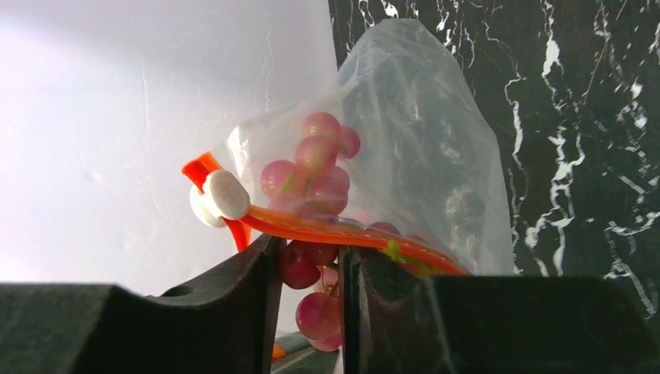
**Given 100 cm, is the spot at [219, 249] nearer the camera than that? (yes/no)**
Yes.

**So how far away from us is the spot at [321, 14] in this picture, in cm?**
I'd estimate 61.7 cm.

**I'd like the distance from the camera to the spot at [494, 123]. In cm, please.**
33.7 cm or so.

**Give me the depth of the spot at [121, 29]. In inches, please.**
Maybe 19.8 in.

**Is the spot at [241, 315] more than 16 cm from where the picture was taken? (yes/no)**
No.

